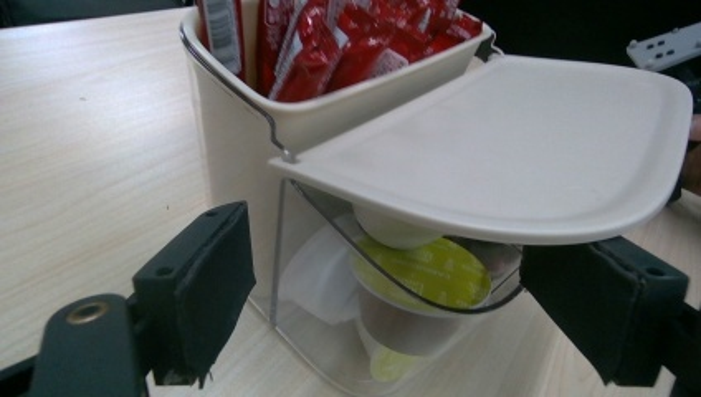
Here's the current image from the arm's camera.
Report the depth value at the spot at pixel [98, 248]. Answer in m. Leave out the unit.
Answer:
0.205
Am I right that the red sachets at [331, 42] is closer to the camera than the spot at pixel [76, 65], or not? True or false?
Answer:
true
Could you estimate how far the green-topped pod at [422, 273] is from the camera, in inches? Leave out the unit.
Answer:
5.2
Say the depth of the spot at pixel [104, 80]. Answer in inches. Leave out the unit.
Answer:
12.2
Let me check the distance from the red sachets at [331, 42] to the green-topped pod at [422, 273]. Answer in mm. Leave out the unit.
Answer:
87
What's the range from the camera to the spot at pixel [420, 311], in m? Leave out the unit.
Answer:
0.112
